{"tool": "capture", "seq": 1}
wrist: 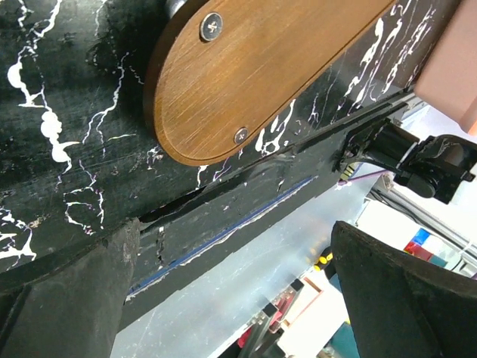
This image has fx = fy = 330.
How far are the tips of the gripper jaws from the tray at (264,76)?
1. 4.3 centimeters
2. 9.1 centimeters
2
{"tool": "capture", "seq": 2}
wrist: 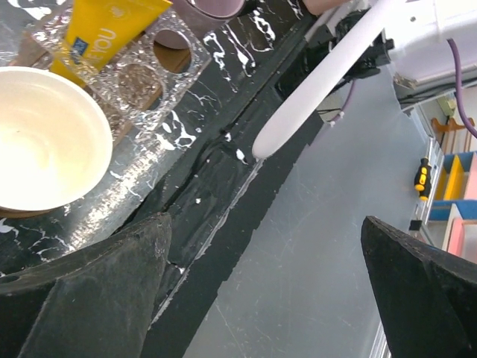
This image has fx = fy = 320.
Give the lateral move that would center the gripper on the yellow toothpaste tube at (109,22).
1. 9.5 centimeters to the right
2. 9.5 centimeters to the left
2
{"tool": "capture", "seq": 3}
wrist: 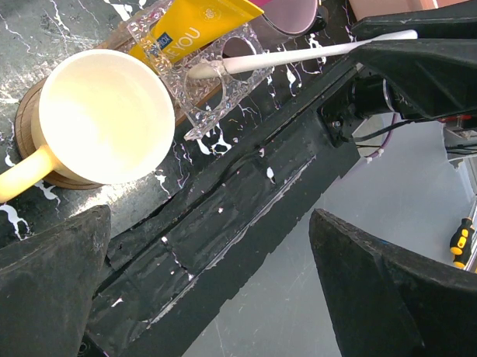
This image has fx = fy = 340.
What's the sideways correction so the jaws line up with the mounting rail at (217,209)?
0.6 centimeters to the right.
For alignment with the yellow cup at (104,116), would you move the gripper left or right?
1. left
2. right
1
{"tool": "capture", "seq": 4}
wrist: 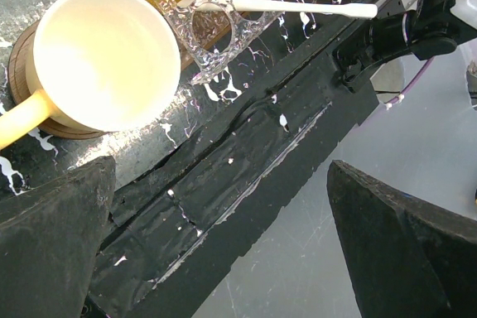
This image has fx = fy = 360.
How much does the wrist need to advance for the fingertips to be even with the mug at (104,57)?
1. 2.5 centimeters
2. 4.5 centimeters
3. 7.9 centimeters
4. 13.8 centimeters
3
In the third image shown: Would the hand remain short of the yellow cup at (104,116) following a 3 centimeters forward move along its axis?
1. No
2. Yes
2
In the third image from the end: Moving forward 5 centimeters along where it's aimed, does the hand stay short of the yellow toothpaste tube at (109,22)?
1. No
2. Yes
2
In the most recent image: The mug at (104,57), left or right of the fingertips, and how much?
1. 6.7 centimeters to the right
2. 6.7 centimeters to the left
2
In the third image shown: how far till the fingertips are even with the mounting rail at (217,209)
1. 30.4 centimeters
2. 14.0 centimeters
2
